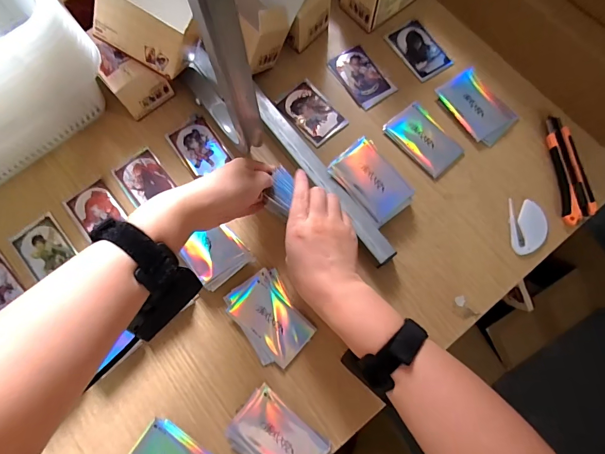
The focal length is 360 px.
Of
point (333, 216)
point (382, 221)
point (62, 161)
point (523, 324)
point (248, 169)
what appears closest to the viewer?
point (248, 169)

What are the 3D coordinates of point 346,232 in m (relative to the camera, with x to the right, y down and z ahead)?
(0.047, 0.006, 0.389)

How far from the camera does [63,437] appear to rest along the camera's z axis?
15.88 inches

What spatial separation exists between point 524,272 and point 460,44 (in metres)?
0.34

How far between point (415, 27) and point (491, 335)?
80.0cm

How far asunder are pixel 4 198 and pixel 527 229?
0.69 m

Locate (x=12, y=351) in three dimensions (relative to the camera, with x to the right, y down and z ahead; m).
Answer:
(-0.156, 0.067, 0.195)

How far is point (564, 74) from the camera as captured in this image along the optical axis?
0.47 meters

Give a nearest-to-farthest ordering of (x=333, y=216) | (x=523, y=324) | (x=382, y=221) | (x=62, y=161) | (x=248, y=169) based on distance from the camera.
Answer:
(x=248, y=169) → (x=333, y=216) → (x=382, y=221) → (x=62, y=161) → (x=523, y=324)

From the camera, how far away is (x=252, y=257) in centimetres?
45.3

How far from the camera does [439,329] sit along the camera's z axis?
0.43 metres

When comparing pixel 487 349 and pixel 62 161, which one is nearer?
pixel 62 161

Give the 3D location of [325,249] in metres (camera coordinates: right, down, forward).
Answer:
(0.024, 0.023, 0.371)

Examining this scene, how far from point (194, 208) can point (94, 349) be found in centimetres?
12.4

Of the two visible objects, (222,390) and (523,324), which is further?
(523,324)

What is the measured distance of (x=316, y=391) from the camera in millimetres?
421

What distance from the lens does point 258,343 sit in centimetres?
42.8

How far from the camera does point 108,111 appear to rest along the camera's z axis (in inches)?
20.46

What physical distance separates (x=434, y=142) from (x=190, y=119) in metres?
0.34

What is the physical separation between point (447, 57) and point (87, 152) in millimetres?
531

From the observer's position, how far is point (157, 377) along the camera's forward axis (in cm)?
42.4

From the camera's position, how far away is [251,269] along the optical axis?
453mm

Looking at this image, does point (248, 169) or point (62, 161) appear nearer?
point (248, 169)
